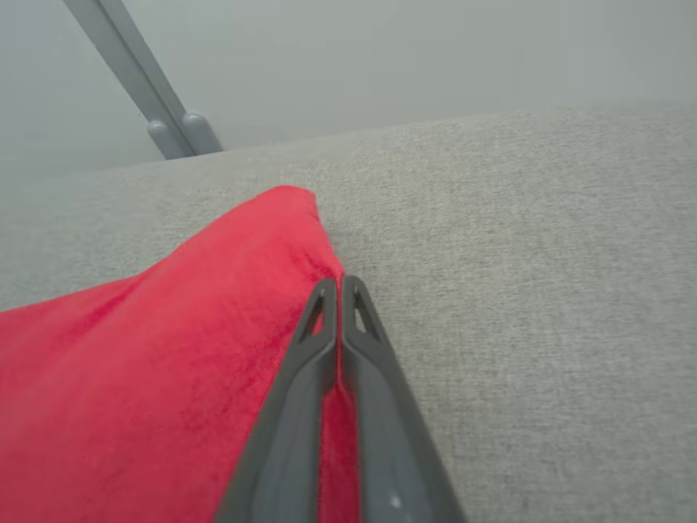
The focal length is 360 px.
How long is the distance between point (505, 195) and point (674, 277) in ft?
0.269

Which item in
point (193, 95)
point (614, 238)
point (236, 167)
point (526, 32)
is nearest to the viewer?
point (614, 238)

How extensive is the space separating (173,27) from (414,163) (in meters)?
0.433

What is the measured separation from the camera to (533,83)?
0.523 m

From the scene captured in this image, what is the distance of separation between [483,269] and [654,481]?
96 mm

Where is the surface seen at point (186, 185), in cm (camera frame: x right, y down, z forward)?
(-11.7, -5.5, 25.2)

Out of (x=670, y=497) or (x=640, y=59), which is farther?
(x=640, y=59)

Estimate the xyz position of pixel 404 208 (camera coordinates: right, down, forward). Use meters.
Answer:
(0.031, -0.030, 0.204)

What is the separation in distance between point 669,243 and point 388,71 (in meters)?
0.436

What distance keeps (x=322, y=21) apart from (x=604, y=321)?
0.470m

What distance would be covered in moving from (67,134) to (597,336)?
2.535ft

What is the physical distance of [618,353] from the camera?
146 millimetres

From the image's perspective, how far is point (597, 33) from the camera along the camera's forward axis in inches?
18.39

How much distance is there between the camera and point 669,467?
4.80 inches

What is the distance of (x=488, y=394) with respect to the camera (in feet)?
0.463

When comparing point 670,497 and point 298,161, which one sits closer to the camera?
point 670,497

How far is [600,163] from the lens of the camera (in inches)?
8.23

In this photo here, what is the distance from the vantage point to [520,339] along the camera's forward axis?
0.153 meters

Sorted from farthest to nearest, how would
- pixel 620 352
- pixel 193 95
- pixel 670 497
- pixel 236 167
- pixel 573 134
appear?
pixel 193 95 > pixel 236 167 > pixel 573 134 > pixel 620 352 > pixel 670 497

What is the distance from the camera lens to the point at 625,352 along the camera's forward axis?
146mm

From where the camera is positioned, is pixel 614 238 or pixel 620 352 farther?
pixel 614 238

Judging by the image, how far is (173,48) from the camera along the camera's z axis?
0.475m

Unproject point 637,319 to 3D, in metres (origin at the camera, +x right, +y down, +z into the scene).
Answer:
(0.120, 0.024, 0.153)
